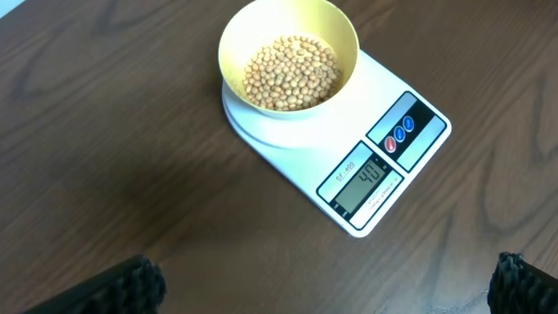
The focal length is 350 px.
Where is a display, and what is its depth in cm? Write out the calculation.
Position in the image: (361, 186)
Edges: (342, 207), (378, 165)
Size in the image = sqrt((378 - 342)**2 + (207 - 165)**2) = 55 px
Actual size ~ 5.3 cm
Depth = focal length * actual size / size in the image = 350 * 5.3 / 55 = 33.7 cm
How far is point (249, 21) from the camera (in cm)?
31.4
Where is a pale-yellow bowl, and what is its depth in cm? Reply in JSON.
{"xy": [285, 13], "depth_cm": 32.5}
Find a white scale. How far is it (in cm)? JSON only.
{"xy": [351, 154], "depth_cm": 32.9}
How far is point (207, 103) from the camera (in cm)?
36.8
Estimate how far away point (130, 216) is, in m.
0.33
